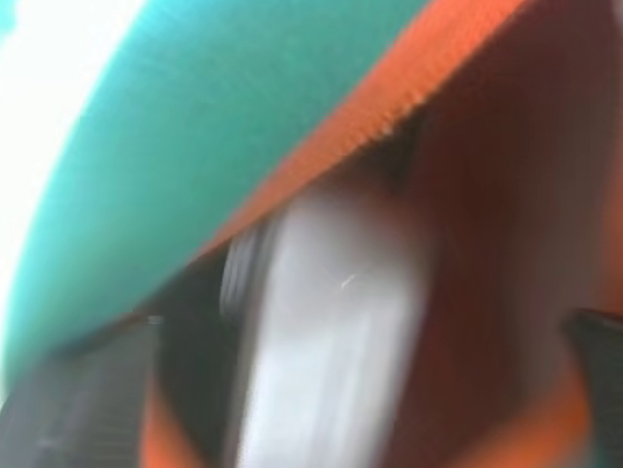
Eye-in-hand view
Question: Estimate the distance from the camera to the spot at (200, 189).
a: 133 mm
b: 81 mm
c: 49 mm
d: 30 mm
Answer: b

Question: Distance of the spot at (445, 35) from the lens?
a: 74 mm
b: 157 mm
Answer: a

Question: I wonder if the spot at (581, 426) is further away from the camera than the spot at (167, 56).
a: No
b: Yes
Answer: b

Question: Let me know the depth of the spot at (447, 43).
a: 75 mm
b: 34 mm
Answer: a

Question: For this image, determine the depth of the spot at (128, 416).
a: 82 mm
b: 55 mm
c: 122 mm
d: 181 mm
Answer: a

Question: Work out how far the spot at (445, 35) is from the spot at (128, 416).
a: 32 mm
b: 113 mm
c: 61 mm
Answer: c

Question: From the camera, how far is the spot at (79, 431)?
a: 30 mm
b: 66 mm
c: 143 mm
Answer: b

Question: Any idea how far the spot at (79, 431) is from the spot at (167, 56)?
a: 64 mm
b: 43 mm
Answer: b

